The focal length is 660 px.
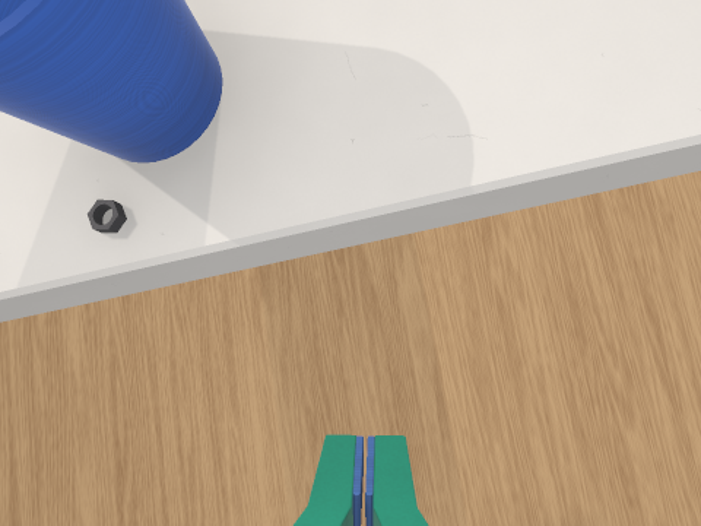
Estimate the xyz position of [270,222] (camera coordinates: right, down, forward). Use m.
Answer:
(-0.024, -0.012, 0.202)

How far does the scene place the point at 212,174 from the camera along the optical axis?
210 millimetres

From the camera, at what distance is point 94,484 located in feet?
3.410

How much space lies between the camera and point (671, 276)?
2.945 ft

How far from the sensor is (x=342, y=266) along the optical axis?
101.6 centimetres

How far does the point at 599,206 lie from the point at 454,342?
287mm

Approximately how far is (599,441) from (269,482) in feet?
1.545

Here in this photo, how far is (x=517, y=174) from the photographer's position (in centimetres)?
18.7

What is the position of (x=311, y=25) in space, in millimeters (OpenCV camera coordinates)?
(-12, -76, 213)

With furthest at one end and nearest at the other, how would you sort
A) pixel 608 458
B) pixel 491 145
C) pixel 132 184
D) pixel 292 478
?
pixel 292 478
pixel 608 458
pixel 132 184
pixel 491 145

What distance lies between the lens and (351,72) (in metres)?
0.206

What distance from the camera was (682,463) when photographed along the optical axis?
84.7 centimetres

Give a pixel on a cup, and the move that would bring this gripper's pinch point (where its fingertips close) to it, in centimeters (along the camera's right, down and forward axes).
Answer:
(76, 67), offset (-6.6, -9.3, -1.6)

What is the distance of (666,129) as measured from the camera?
0.179 metres

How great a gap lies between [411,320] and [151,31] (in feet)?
2.727

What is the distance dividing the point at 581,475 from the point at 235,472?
1.622 feet

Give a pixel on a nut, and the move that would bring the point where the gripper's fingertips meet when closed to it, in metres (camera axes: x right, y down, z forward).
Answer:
(100, 212), offset (-0.084, -0.065, 0.046)

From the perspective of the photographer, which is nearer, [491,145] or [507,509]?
[491,145]
